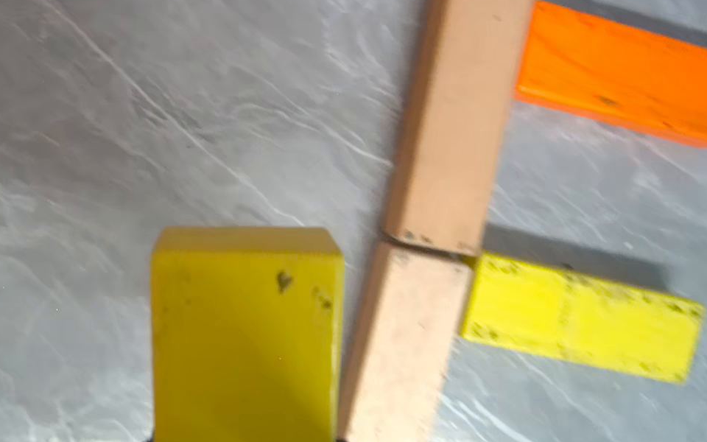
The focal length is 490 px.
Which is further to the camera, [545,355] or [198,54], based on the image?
[545,355]

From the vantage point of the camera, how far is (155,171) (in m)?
0.15

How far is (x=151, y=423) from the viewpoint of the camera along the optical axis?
0.544 feet

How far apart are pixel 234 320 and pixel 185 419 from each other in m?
0.02

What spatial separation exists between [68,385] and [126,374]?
1.9 centimetres

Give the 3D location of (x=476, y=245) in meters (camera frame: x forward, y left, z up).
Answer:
(0.179, -0.038, -0.007)

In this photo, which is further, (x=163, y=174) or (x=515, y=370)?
(x=515, y=370)

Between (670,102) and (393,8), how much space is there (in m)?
0.10

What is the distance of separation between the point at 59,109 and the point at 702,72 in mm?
217

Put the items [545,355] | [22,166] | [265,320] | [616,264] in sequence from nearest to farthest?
1. [265,320]
2. [22,166]
3. [545,355]
4. [616,264]

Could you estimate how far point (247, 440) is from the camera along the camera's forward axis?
80 mm

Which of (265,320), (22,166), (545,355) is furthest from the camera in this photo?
(545,355)

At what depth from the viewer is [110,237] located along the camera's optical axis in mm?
152

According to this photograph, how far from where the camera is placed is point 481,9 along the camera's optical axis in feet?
0.55

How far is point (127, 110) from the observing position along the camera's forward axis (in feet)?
0.49

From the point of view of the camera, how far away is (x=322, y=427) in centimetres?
8.2

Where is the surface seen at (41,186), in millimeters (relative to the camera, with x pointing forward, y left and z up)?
(143, 101, 10)

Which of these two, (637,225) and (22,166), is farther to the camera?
(637,225)

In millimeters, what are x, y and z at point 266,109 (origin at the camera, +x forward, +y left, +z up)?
(164, 30, 36)

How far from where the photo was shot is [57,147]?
14.3cm

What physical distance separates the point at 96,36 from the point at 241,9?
0.05m

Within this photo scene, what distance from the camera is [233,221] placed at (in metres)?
0.17

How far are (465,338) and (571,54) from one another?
0.10 meters
